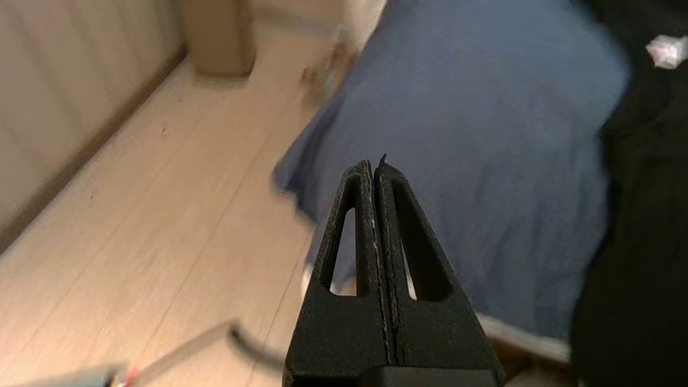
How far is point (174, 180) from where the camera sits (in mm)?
1068

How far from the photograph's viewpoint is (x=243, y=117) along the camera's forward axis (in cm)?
117.0

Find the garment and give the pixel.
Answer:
(667, 221)

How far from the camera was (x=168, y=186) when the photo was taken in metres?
1.065

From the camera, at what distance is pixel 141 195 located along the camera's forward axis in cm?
106.3
